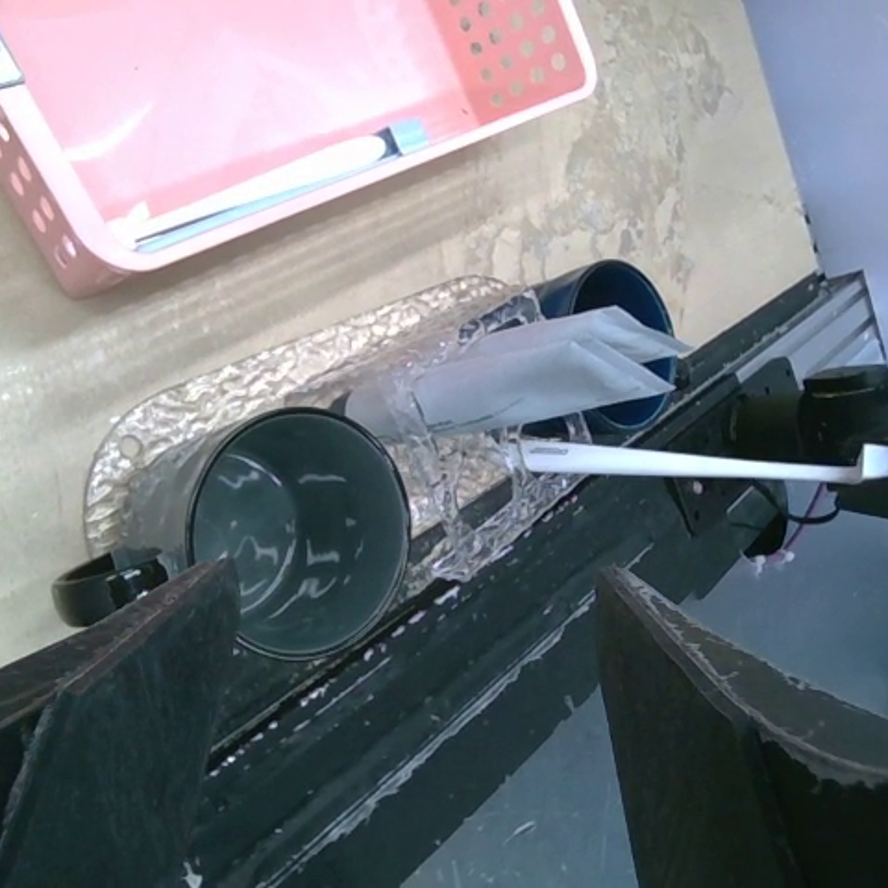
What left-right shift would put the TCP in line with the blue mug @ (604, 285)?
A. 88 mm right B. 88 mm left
A. 88 mm right
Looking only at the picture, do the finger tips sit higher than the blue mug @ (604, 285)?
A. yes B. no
B. no
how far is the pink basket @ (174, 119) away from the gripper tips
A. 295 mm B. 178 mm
A. 295 mm
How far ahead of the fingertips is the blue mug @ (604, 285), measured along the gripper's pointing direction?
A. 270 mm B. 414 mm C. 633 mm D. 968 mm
A. 270 mm
